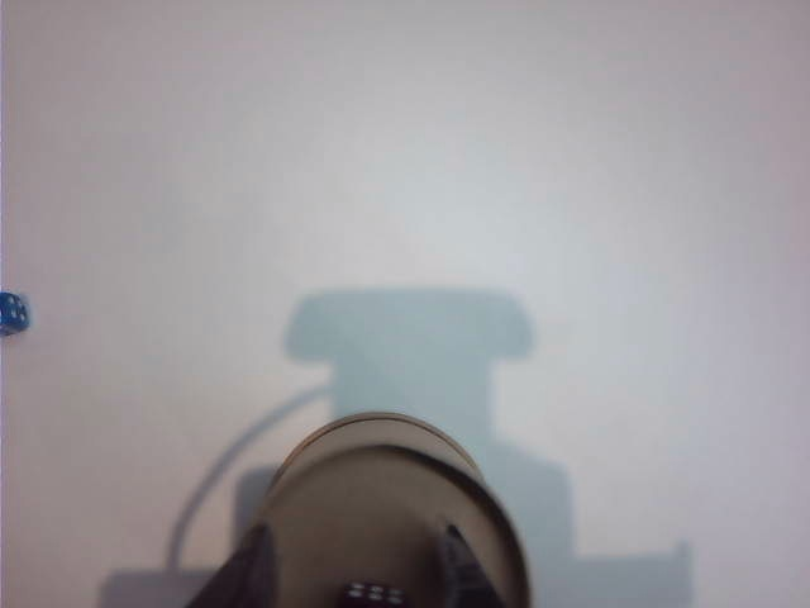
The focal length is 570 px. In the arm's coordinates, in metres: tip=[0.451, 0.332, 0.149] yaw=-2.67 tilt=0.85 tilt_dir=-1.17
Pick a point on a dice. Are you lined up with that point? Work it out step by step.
Dice: pixel (13, 307)
Spot straight below the gripper: (359, 522)
Offset right in the picture ≈ -0.117 m
Offset up in the picture ≈ 0.059 m
Picture right, in the arm's axes = (cos(yaw), sin(yaw)) = (cos(-2.67), sin(-2.67)) = (-0.891, -0.454)
Picture up, in the arm's axes = (-sin(yaw), cos(yaw)) = (0.454, -0.891)
Move = offset right × picture right + offset up × picture up = -0.117 × (-0.891, -0.454) + 0.059 × (0.454, -0.891) = (0.131, 0.001) m
New position = tip + move = (0.451, 0.332) + (0.131, 0.001) = (0.582, 0.333) m
Distance to move = √(0.131² + 0.001²) = 0.131 m
Lined up (within 0.02 m)? 0.131 ≥ 0.02, so no
